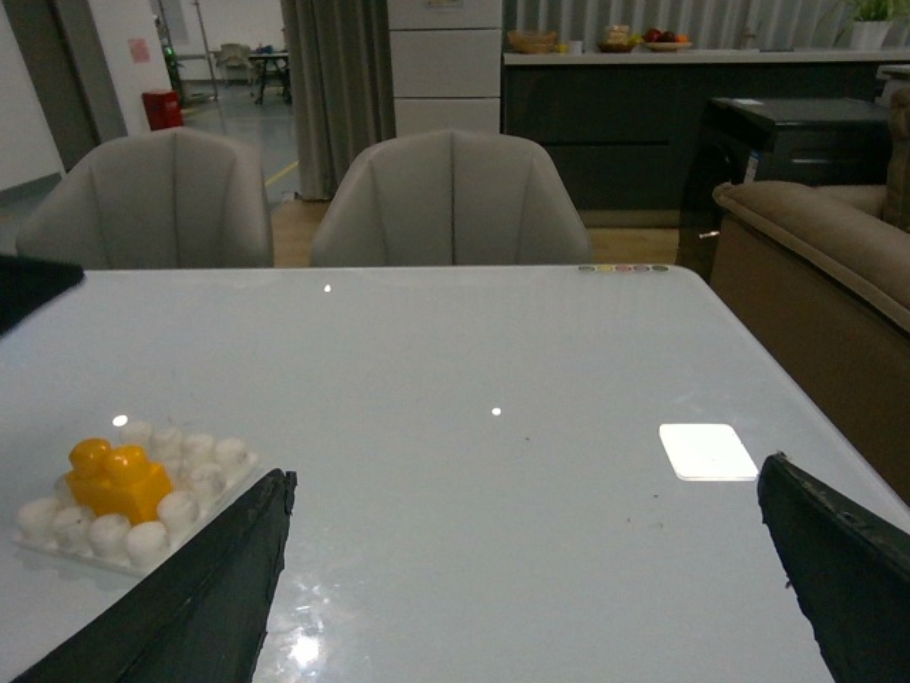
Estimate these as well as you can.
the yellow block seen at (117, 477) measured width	1.9 inches
